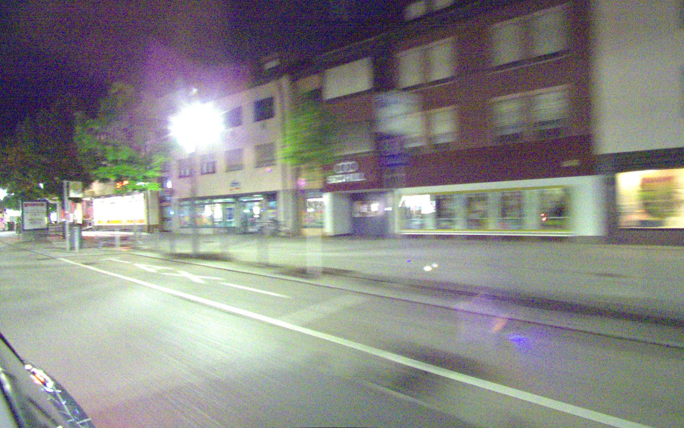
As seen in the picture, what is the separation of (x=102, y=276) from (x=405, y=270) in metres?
7.81

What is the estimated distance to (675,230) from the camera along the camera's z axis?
11.4 m

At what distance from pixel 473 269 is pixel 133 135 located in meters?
14.1

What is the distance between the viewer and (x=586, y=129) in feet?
41.3

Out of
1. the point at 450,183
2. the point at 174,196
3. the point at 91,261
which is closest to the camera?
the point at 91,261

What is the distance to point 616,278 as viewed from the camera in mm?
7455

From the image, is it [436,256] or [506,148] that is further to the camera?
[506,148]

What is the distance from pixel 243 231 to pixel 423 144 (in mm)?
14502

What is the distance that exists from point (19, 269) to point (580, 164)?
18.9 m

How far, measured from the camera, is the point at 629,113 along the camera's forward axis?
473 inches

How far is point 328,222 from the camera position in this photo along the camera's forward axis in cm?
1916

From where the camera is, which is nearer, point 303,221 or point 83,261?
point 83,261

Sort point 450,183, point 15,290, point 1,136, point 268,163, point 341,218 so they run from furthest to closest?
point 1,136 → point 268,163 → point 341,218 → point 450,183 → point 15,290

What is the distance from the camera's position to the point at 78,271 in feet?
33.5

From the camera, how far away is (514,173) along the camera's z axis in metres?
13.9

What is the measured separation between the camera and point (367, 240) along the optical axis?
17.3m

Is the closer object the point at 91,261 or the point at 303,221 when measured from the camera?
the point at 91,261

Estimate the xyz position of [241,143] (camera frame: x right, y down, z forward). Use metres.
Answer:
(-6.17, -4.35, 22.95)

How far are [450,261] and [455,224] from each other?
6.50 meters

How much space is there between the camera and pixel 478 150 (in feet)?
48.0

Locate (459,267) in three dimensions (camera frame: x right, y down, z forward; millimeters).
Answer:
(3169, 1385, 9215)

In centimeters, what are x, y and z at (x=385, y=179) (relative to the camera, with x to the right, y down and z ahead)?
(226, -152, 1650)

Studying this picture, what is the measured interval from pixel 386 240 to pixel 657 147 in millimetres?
10226
